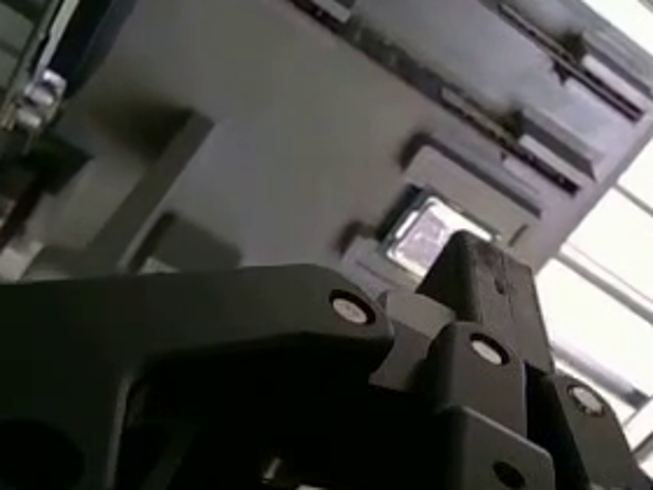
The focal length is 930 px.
> Please tell me the depth of point (495, 45) as seen from the camera. Answer in cm.
about 34.2 cm
> Is the separation between point (509, 379) and the camera under 16 cm?
yes
> how far is point (350, 302) from point (148, 248) in real life
Answer in cm.
about 26.3 cm
> Distance from camera to point (439, 68): does it exceed 20 cm?
yes
